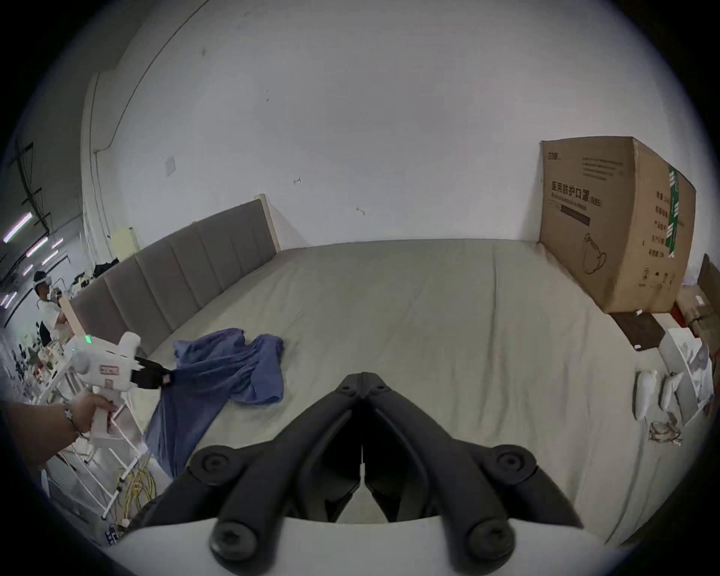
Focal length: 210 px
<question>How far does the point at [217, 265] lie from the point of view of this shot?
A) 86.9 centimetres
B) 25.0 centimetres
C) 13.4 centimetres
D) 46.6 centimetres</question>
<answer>A)</answer>
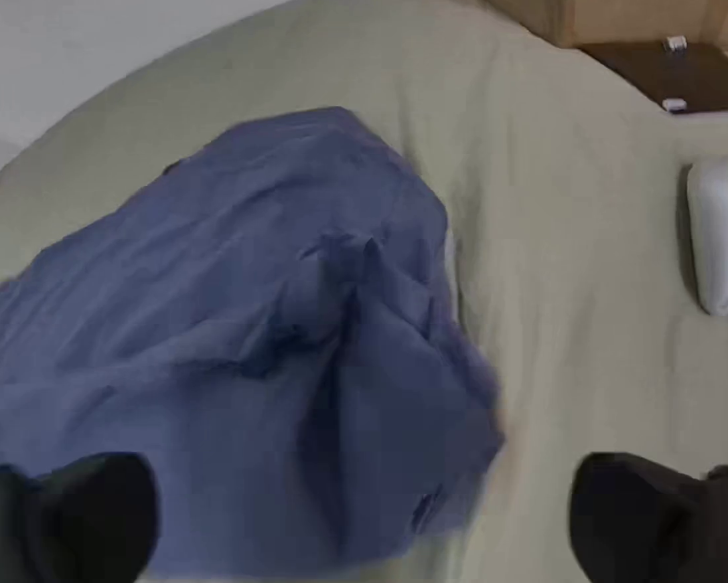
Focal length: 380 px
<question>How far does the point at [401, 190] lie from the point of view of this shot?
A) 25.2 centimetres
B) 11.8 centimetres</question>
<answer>A)</answer>
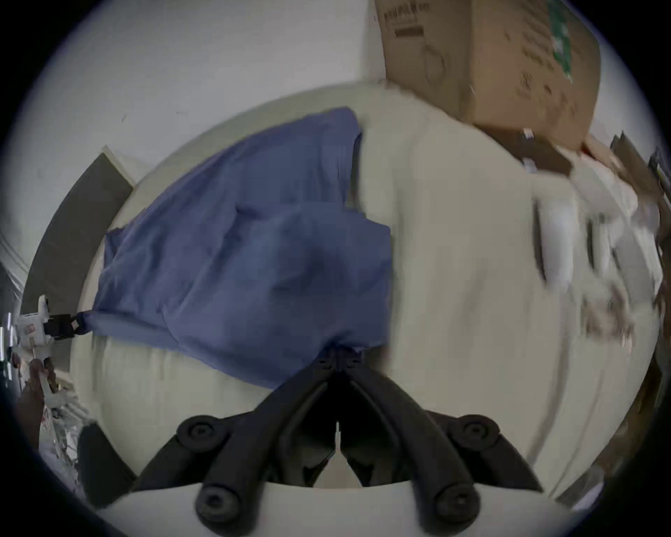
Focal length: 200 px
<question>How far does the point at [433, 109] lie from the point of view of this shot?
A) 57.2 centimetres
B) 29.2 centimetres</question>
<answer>B)</answer>
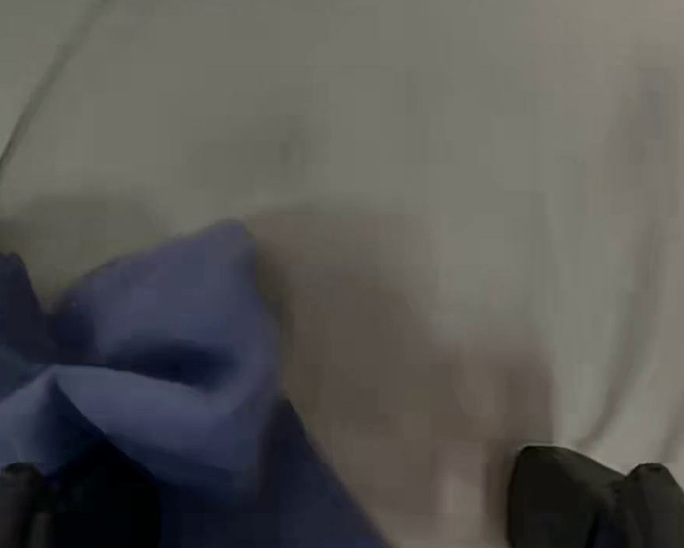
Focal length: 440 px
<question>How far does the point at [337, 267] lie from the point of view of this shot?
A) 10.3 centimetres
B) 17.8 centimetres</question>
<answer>A)</answer>
